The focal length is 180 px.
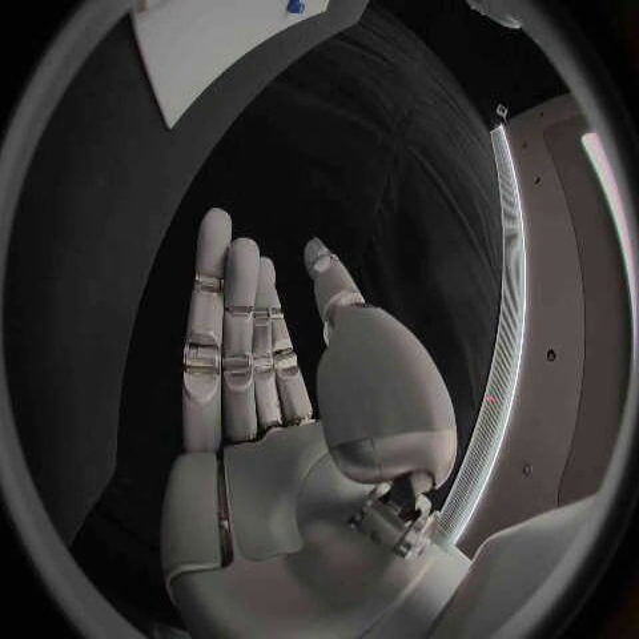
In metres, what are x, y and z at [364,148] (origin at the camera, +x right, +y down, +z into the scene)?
(0.214, -0.598, 0.631)

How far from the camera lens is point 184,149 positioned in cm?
14.9

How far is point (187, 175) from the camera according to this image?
0.592 feet

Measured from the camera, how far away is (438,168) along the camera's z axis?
0.807 m

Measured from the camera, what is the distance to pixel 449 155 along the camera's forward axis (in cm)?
82.1

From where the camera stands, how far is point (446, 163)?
0.815m

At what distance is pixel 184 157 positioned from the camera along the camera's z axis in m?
0.157

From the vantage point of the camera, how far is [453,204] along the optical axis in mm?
850

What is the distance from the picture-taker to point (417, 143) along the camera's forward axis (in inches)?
29.46

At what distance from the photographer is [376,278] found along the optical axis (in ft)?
2.121
